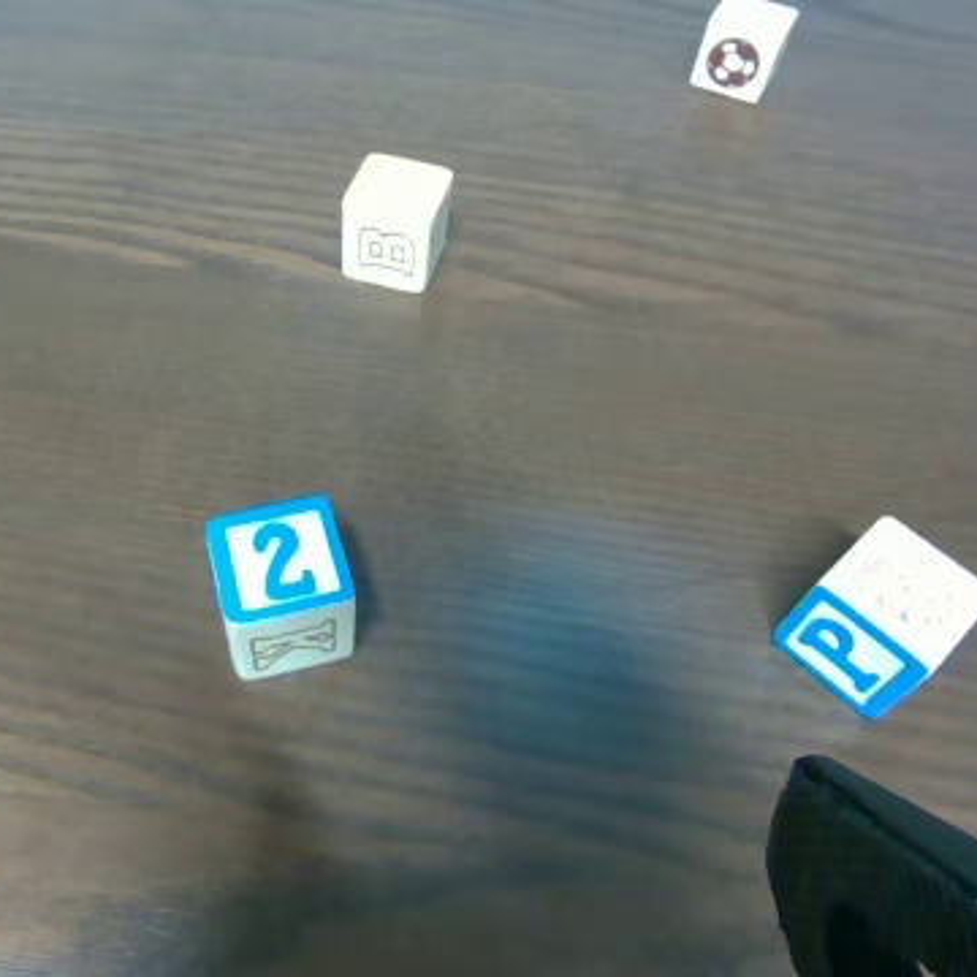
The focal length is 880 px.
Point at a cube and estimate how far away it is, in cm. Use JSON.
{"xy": [877, 625], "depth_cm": 19.7}
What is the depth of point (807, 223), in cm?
32.9
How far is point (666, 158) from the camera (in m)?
0.352
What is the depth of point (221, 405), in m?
0.270
